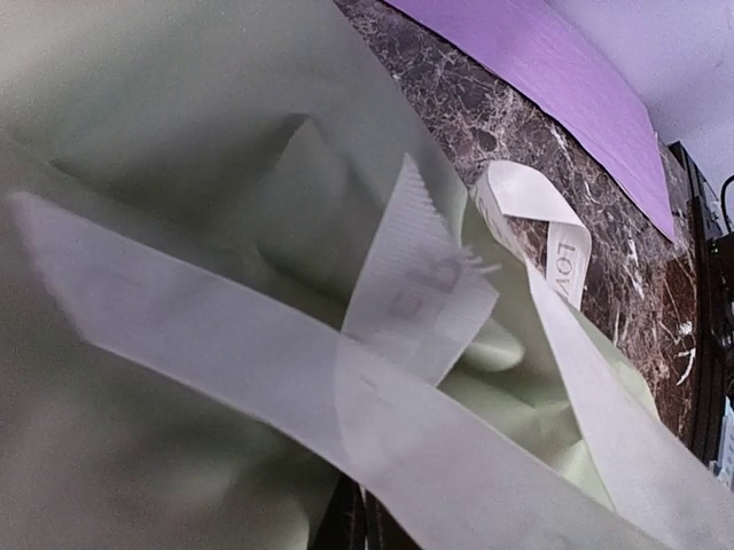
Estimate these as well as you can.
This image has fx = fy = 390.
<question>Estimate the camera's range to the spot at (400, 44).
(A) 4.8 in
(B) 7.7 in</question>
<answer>B</answer>
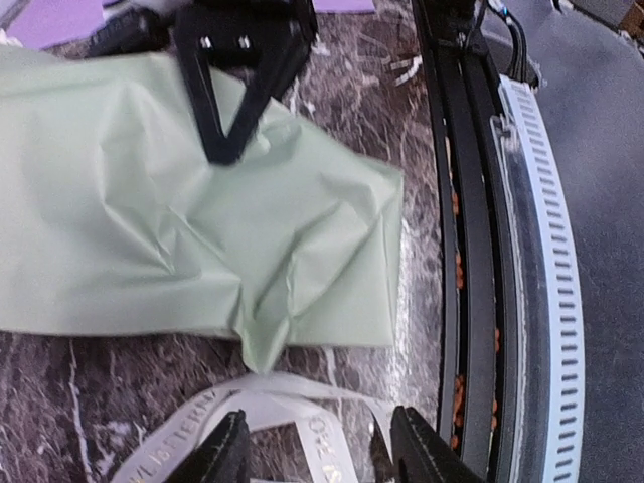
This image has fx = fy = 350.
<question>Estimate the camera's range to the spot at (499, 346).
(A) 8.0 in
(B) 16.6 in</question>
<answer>A</answer>
